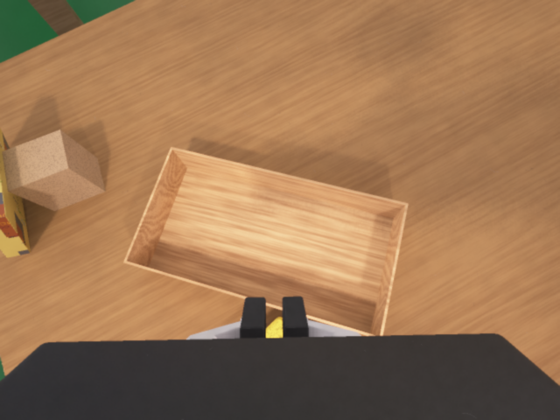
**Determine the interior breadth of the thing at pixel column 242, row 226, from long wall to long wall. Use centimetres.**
11.1

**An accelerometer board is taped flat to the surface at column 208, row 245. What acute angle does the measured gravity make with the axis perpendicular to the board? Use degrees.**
0

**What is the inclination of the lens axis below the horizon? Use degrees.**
72

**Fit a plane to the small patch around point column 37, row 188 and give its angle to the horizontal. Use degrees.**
90

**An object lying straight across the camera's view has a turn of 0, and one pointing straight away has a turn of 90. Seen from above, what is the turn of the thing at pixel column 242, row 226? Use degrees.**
16

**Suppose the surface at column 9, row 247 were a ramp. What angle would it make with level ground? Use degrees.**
90

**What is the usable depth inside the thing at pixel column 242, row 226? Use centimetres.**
4.4

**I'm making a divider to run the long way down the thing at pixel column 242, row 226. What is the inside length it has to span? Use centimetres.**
22.0

